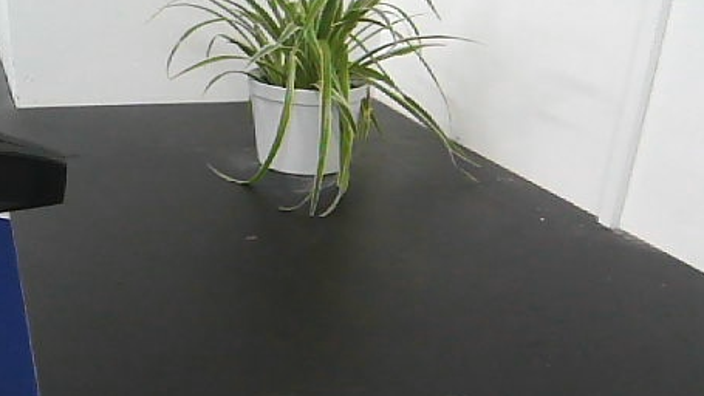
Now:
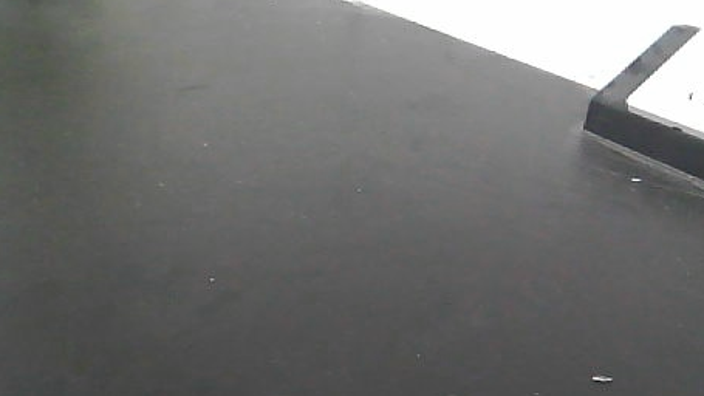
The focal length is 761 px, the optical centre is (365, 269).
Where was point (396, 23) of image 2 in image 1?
[664, 262]
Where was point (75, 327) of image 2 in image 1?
out of view
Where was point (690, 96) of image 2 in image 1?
out of view
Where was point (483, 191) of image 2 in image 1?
out of view
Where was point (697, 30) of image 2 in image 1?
out of view
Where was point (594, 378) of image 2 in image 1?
out of view
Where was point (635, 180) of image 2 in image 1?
out of view
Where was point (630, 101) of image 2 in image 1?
out of view
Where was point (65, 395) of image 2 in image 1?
out of view
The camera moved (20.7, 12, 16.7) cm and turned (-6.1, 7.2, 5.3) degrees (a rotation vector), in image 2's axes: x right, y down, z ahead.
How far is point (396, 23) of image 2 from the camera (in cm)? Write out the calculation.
Same point in image 1: (664, 262)
Lens distortion: small
Without the rotation = (664, 262) rotated by (6.1, -7.2, -5.3) degrees = (555, 160)
Shift in x = 555 - 396 = 159 px
Pixels from centre = 555 - 365 = 190 px
Depth = (focal length * move right - pixels from centre * move ahead) / shift = (761 * 20.7 - 190 * 16.7) / 159 = (15752.7 - 3173) / 159 = 12579.7 / 159 = 79.1 cm
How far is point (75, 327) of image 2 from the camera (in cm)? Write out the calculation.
Same point in image 1: out of view, so can't triangulate
Estimated depth ≈ 31.4 cm
